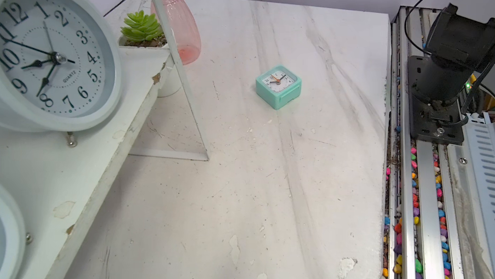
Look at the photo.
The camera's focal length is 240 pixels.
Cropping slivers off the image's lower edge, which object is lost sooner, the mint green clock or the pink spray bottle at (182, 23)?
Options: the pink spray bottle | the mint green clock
the mint green clock
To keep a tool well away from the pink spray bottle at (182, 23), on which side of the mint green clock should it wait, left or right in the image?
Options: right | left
right
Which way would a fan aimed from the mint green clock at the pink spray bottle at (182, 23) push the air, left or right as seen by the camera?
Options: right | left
left
